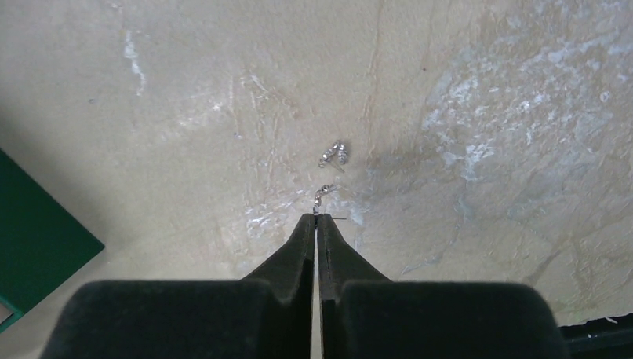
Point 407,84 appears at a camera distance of 16cm.
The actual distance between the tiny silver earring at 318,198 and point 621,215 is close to 15cm.
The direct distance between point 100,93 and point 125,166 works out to 4cm.
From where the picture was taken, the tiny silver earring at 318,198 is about 18cm away.
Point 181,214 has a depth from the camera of 20cm.
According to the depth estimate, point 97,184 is 20cm from the camera.
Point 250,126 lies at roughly 17cm from the camera.
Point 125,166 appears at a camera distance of 19cm.
